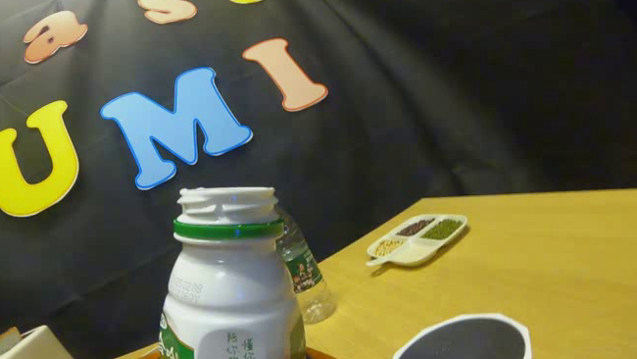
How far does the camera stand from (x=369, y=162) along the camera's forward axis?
81.2cm

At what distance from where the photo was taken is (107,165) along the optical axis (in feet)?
1.887

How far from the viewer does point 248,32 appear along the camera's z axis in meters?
0.742

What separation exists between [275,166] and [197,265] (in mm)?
635

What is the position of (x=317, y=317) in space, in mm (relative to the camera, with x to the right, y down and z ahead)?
(5, 191, 361)

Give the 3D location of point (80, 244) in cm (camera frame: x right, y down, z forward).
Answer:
(-48.9, 14.3, 52.3)

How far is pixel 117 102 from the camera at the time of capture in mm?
600

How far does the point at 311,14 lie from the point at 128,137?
0.629 metres

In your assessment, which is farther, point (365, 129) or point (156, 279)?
point (365, 129)

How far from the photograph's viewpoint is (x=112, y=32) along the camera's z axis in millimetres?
610

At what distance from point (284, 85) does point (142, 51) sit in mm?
359

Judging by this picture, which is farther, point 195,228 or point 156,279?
point 156,279

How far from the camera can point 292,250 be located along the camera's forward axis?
0.390 m

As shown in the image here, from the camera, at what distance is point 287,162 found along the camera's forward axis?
73.0 cm

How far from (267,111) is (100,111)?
0.382 metres

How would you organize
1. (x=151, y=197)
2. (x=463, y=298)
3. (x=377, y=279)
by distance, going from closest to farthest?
(x=463, y=298) → (x=377, y=279) → (x=151, y=197)

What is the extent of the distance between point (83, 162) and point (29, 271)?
0.312 metres

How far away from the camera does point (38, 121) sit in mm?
517

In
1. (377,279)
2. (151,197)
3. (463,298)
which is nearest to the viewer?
(463,298)

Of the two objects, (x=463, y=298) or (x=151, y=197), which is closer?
(x=463, y=298)

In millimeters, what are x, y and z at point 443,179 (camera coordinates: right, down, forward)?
(359, -10, 875)

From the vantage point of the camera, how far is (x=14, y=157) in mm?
480

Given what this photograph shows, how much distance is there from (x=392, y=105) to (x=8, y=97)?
0.987 m
